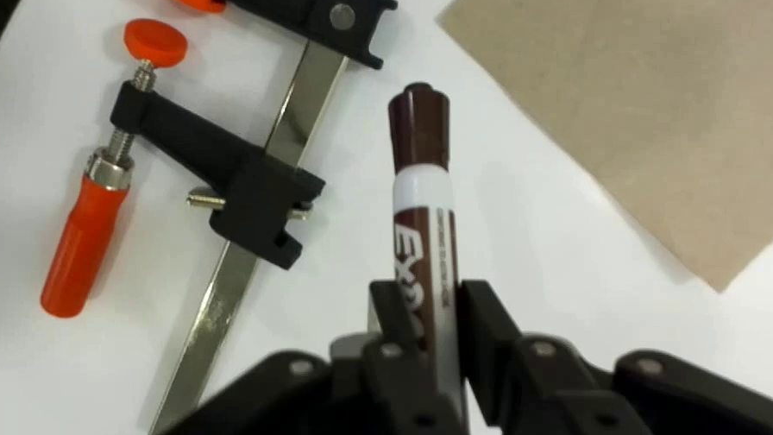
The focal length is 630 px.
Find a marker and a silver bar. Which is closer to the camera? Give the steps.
Marker: at (424, 249), depth ≈ 16.3 cm
Silver bar: at (321, 66), depth ≈ 25.2 cm
Depths: 16.3 < 25.2
Answer: marker
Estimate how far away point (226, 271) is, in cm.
29.4
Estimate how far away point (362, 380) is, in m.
0.125
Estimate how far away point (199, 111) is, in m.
0.283
